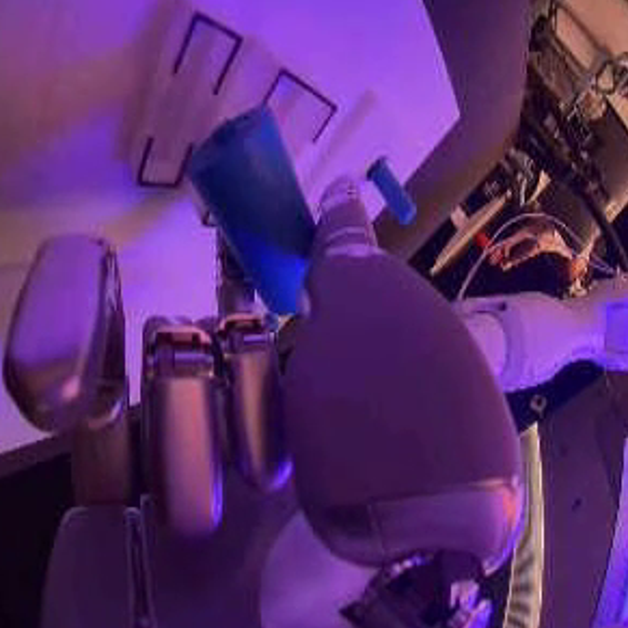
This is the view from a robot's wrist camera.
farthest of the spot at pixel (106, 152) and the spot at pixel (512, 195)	The spot at pixel (512, 195)
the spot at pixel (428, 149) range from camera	10.8 inches
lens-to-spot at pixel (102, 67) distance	2.5 inches
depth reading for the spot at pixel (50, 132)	2.5 inches
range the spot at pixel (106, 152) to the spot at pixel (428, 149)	11.4 inches
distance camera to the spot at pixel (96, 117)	2.9 inches
